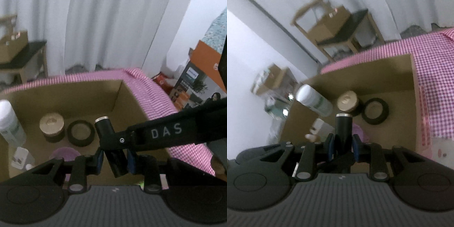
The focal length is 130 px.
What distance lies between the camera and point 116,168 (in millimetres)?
132

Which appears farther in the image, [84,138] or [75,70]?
[75,70]

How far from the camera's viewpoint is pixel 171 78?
1.460 metres

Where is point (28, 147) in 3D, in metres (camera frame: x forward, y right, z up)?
(0.250, -0.200, -0.077)

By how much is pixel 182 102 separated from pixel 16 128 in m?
1.192

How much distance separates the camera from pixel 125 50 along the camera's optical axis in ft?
4.269

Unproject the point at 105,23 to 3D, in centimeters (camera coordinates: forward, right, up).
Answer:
(100.5, -7.4, 84.4)

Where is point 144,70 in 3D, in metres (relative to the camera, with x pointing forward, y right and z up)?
(1.570, 0.398, 0.552)

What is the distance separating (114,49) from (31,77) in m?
0.888

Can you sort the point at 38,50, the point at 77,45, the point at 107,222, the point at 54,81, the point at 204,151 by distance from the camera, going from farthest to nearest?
the point at 77,45 > the point at 38,50 > the point at 54,81 > the point at 204,151 > the point at 107,222

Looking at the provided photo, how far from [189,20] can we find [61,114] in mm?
1429

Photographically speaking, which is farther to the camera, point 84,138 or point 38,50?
point 38,50

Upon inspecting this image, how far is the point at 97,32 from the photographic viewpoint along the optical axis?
1047mm

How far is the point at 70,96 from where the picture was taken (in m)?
0.292

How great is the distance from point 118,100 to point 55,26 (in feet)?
3.145

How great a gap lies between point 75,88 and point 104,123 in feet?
0.509

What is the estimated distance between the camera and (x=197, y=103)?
0.923 meters

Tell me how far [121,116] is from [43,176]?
27.8 cm

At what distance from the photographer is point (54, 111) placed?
30.3 cm

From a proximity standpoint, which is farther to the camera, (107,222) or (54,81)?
(54,81)

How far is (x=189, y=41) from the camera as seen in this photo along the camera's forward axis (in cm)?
111.0

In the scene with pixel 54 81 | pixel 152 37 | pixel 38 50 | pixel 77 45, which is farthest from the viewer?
pixel 152 37

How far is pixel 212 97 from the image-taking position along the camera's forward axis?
78.8cm
